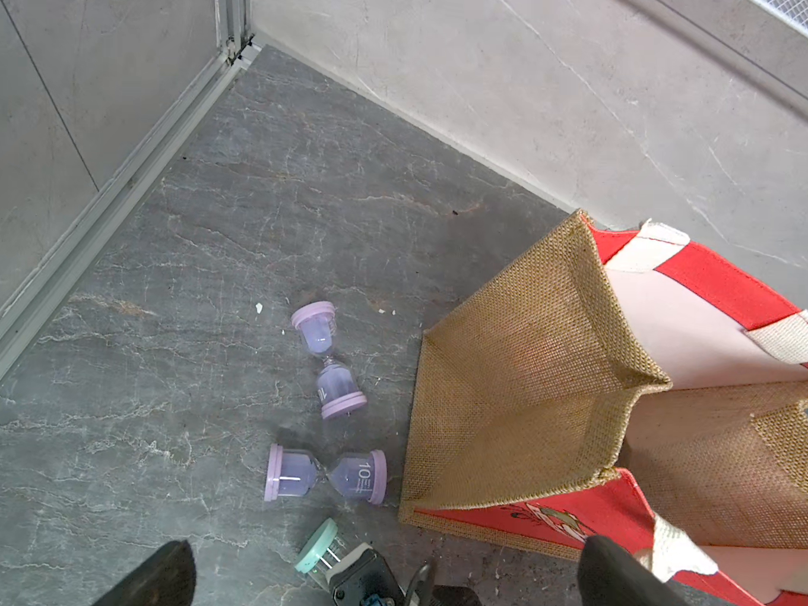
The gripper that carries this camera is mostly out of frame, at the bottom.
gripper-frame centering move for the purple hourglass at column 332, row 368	left by 5.2 centimetres; down by 10.6 centimetres
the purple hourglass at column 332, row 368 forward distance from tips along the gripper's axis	26.8 centimetres
